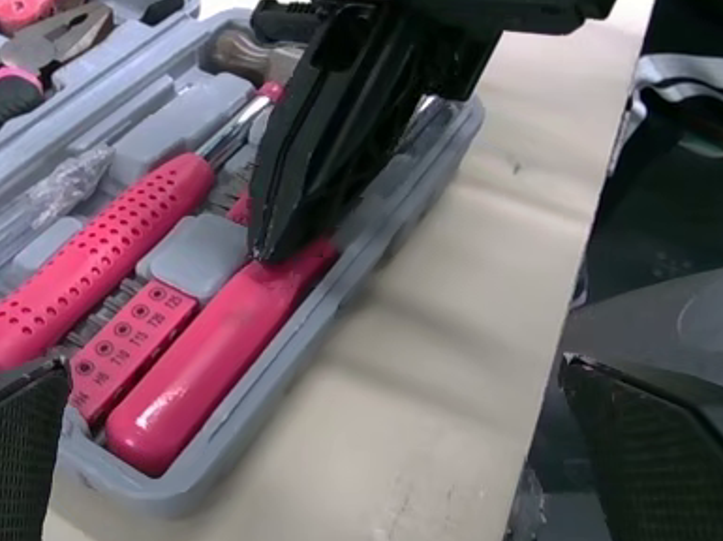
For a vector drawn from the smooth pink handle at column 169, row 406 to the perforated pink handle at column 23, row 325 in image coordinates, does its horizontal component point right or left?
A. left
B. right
A
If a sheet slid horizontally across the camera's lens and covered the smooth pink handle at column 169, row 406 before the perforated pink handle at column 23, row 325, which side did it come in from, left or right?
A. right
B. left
A
